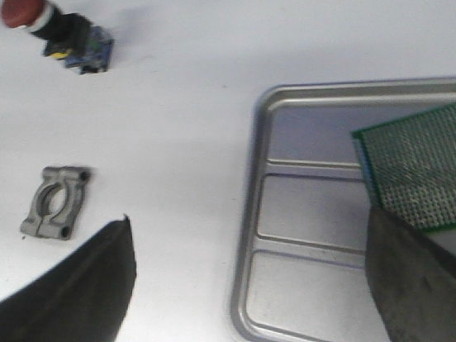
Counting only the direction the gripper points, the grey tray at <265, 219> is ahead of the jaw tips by 10.4 cm.
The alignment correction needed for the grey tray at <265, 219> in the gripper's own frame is 1.0 cm to the right and 5.7 cm down.
